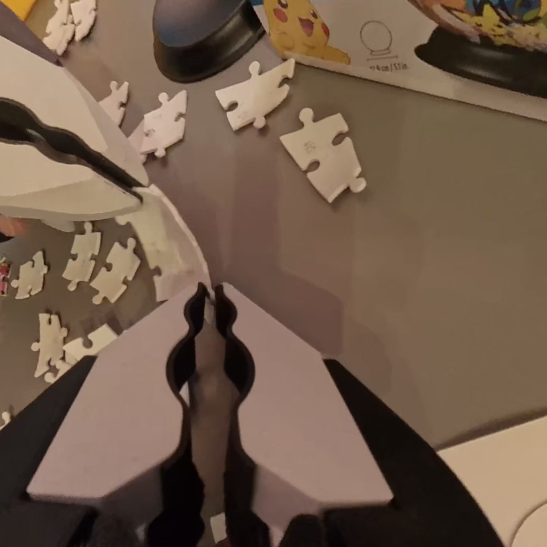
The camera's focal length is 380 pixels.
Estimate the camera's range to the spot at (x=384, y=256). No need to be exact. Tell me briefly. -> In this image, the depth of the spot at (x=384, y=256) is roughly 6 in.
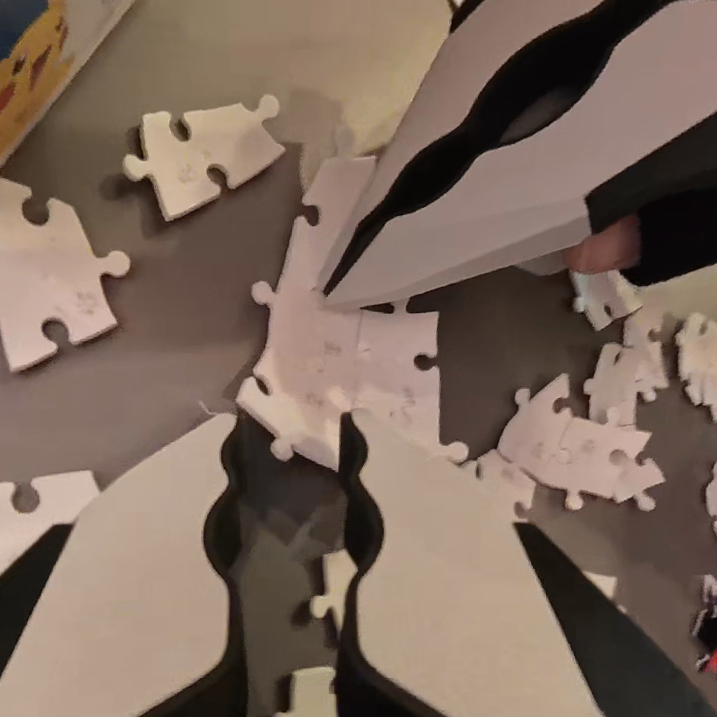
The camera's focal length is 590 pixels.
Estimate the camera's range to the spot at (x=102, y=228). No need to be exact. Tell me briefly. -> In this image, the depth of the spot at (x=102, y=228) is roughly 6 in.
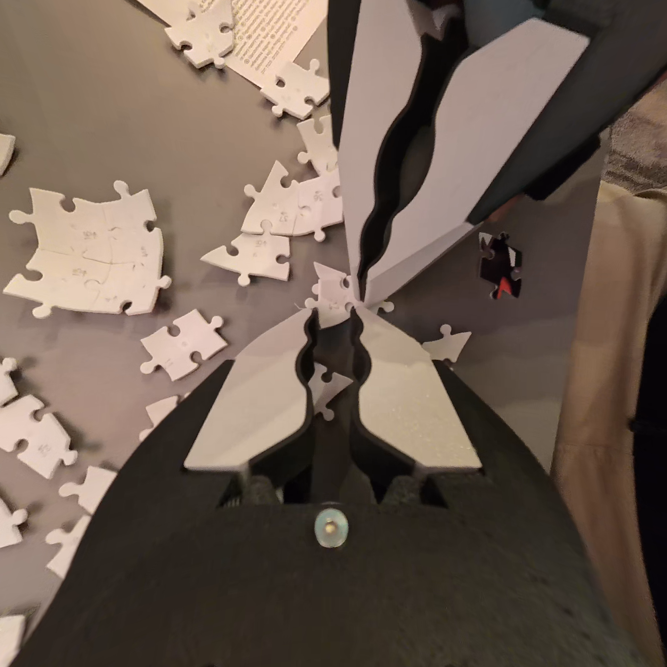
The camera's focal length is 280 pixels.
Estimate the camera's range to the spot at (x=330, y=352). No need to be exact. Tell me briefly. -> In this image, the depth of the spot at (x=330, y=352) is roughly 6 in.
